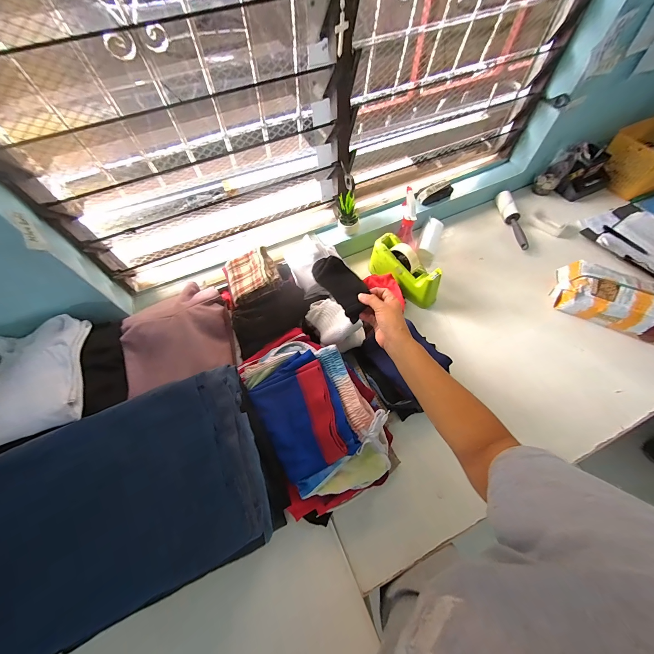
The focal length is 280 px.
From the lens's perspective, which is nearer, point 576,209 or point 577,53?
point 577,53

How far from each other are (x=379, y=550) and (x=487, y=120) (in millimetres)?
1260

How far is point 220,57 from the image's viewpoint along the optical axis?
0.87 metres

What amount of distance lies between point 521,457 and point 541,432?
1.274 feet

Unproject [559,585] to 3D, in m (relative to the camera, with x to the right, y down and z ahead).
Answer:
(0.158, 0.176, 0.187)

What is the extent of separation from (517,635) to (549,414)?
54.5cm

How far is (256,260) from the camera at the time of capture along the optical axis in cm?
59.4

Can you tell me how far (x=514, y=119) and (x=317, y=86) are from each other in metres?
0.67

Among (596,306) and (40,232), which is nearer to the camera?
(40,232)

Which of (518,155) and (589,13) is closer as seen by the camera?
(589,13)

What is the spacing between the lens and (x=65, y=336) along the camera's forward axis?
542 millimetres

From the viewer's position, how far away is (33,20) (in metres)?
0.39

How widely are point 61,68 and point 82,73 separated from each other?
0.03 m

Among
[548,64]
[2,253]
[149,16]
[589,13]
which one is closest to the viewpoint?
[2,253]

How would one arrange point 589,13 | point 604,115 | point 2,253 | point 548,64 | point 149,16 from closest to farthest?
1. point 2,253
2. point 149,16
3. point 589,13
4. point 548,64
5. point 604,115

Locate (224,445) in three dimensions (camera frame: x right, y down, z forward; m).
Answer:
(-0.138, 0.160, 0.371)

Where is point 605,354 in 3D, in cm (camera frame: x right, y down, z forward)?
(65.7, 6.5, 65.0)

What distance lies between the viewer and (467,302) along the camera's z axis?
2.486 feet

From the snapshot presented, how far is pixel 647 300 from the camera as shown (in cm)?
61.0

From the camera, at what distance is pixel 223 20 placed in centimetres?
80.4

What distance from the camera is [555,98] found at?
743mm

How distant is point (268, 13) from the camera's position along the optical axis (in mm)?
868

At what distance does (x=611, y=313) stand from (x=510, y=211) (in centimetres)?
40.0
